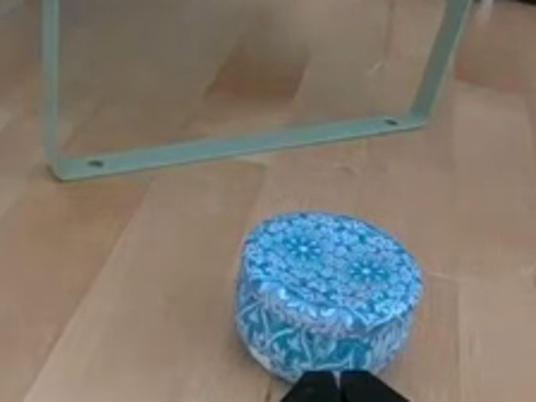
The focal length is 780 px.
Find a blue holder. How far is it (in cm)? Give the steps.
Position in the image: (331, 281)
Opposite edges: (238, 296), (419, 296)
Apparent span = 419 - 238 = 181 px
Physical span ≈ 6.0 cm
Depth = focal length · physical span / apparent span = 780 · 6.0 / 181 = 25.9 cm
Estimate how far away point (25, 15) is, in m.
0.48
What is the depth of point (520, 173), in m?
0.41
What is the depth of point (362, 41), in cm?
53.4
